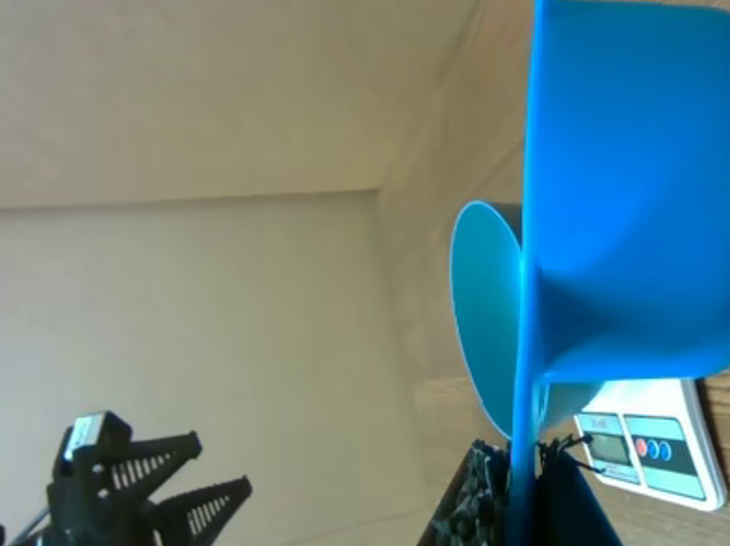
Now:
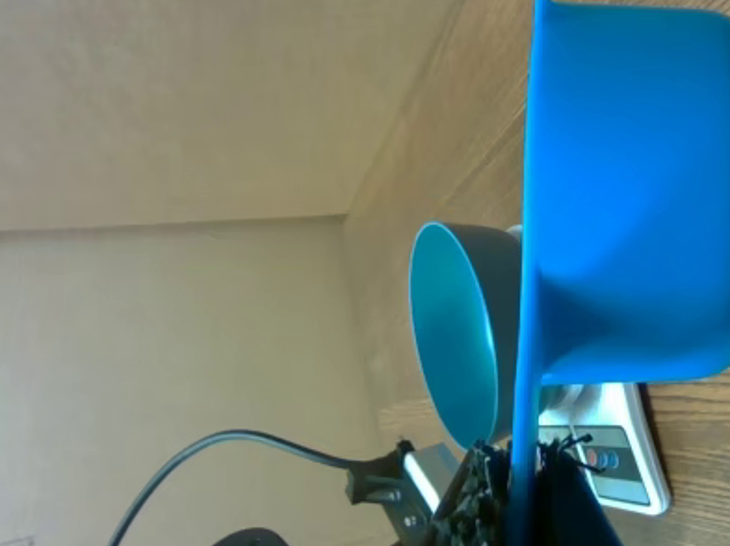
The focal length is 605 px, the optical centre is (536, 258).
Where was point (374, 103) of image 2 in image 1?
[409, 74]
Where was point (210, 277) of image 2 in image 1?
[246, 253]
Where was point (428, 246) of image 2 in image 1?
[470, 224]
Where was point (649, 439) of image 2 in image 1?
[705, 431]
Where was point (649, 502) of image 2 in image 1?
[704, 496]
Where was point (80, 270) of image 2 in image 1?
[120, 245]
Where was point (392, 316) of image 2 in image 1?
[427, 293]
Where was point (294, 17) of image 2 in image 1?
out of view
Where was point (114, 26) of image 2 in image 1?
out of view
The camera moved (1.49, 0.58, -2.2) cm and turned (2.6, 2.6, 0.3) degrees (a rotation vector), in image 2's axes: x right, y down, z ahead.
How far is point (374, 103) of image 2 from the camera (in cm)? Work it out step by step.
In image 1: (409, 74)
Lens distortion: small
With the camera's turn undone = (409, 74) rotated by (-2.6, -2.6, -0.3) degrees = (381, 103)
Shift in x = 381 − 374 = 7 px, too small to triangulate
Estimated depth ≈ 75.1 cm
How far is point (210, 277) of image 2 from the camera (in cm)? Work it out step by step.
In image 1: (246, 253)
Lens distortion: small
With the camera's turn undone = (246, 253) rotated by (-2.6, -2.6, -0.3) degrees = (211, 282)
Shift in y = 282 − 277 = 5 px, too small to triangulate
Estimated depth ≈ 95.3 cm
